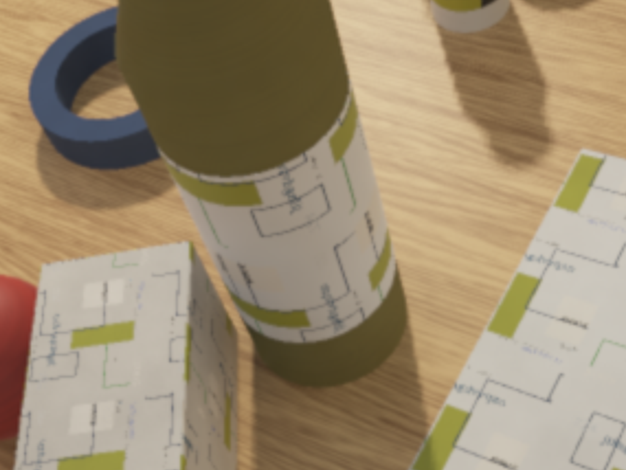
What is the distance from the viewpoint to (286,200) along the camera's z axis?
402 millimetres

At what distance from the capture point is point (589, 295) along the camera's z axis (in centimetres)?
50.5

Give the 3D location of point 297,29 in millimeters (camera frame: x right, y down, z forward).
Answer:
(-5, -66, 362)

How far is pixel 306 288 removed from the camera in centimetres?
44.3

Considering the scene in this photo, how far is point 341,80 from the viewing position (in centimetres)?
39.3

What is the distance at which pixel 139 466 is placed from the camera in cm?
41.2

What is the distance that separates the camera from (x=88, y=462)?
41.8 centimetres

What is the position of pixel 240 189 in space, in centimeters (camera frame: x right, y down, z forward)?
(-2.6, -1.6, 39.5)

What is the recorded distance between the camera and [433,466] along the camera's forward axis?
469 millimetres

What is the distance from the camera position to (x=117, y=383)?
438 mm
